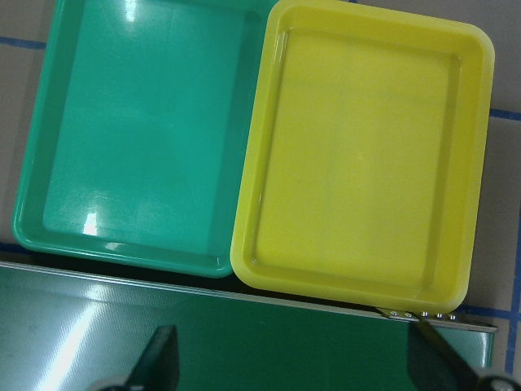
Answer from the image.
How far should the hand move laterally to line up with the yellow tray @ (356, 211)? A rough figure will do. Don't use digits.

ten centimetres right

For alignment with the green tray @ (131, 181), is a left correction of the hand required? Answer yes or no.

yes

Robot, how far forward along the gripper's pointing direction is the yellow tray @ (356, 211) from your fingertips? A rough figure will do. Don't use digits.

twenty-eight centimetres

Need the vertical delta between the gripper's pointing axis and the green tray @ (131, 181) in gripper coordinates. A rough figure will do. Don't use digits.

four centimetres up

